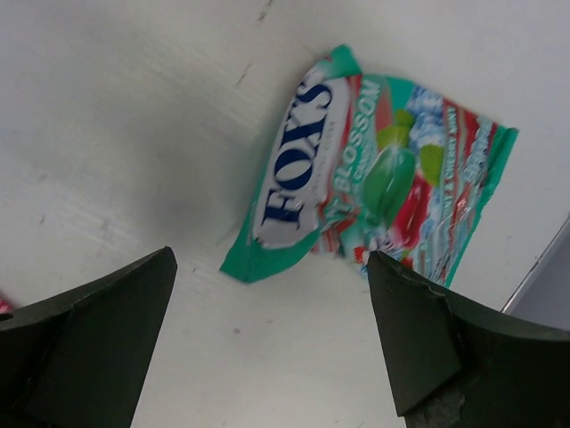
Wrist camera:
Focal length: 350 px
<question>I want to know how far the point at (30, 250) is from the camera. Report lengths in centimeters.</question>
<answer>Around 17.8 cm.</answer>
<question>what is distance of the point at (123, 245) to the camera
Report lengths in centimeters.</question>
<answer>Around 19.0 cm.</answer>
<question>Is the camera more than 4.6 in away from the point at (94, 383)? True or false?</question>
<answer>False.</answer>
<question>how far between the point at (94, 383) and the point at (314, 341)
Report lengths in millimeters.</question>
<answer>Around 173 mm.</answer>
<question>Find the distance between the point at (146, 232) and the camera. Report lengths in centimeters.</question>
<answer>Around 19.1 cm.</answer>
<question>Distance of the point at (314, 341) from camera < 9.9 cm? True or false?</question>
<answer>False.</answer>
